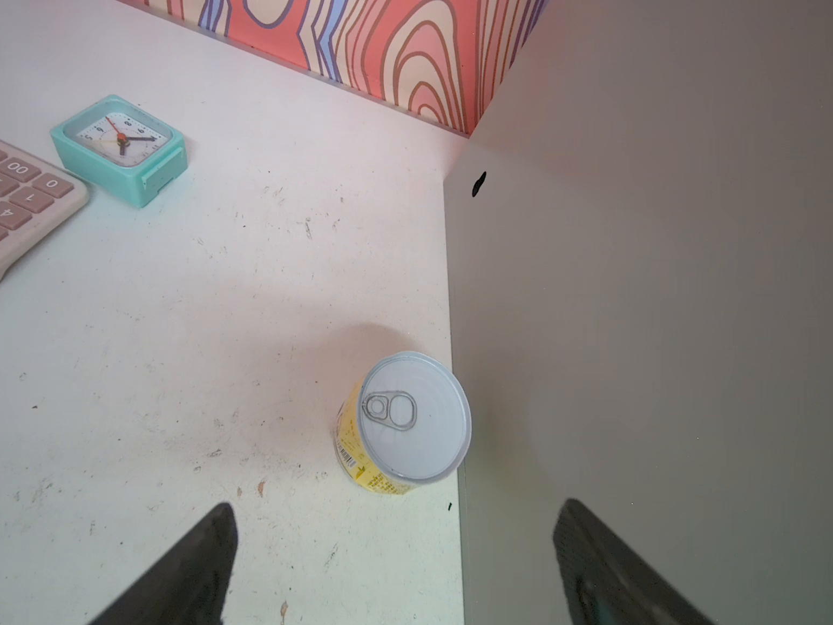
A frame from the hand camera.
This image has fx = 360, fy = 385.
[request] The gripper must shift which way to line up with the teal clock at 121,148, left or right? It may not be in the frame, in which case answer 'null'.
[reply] left
